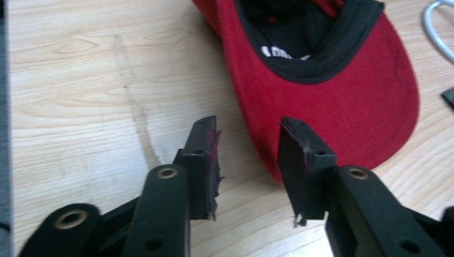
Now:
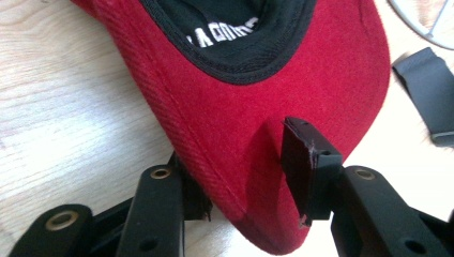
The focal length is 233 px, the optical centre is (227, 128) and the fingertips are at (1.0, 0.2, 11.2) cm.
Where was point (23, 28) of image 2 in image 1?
[176, 46]
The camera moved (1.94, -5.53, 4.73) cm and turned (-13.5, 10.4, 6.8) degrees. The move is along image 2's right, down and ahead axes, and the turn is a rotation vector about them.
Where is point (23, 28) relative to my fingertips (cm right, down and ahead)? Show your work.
Match in image 1: (176, 46)
Lens distortion: small
Corrected for the turn = (176, 46) rotated by (13.5, -10.4, -6.8) degrees = (104, -20)
Disparity in x = 104 - 23 = 81 px
Pixels from centre = 104 - 227 = -123 px
Depth = (focal length * move right - pixels from centre * move ahead) / disparity = (233 * 1.94 - (-123) * 4.73) / 81 = (452.02 - (-581.79)) / 81 = 1033.81 / 81 = 12.8 cm
Right of the camera = (x - centre x) * depth / focal length = (23 - 227) * 12.8 / 233 = -11.2 cm
Down from the camera = (y - centre y) * depth / focal length = (28 - 128) * 12.8 / 233 = -5.5 cm
Offset = (right, down, depth) - fingertips = (-11.2, -5.5, 12.8) - (1.0, 0.2, 11.2) = (-12.2, -5.7, 1.6) cm
Between the fingers? no
